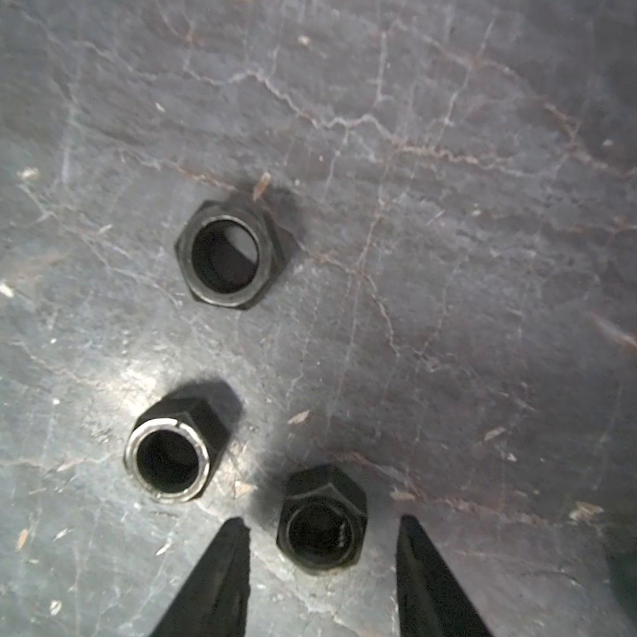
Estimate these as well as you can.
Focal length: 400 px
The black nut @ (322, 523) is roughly 20 mm across.
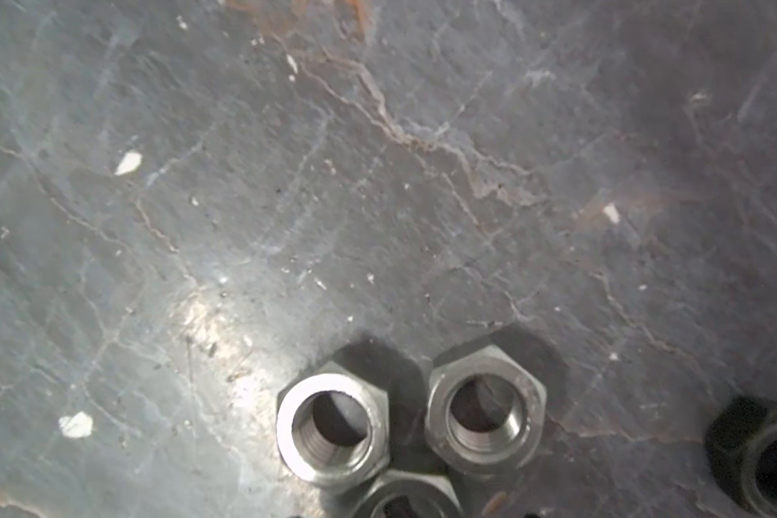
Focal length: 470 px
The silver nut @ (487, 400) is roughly 23 mm across.
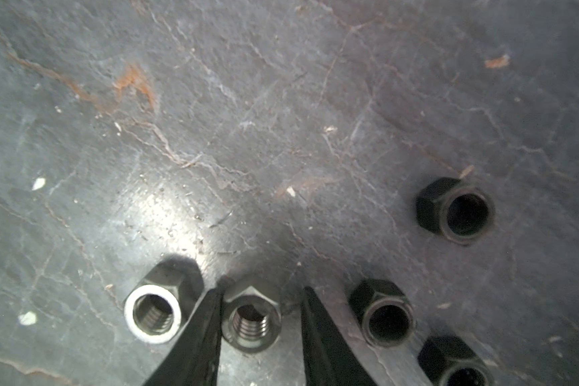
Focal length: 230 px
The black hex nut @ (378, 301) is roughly 20 mm across.
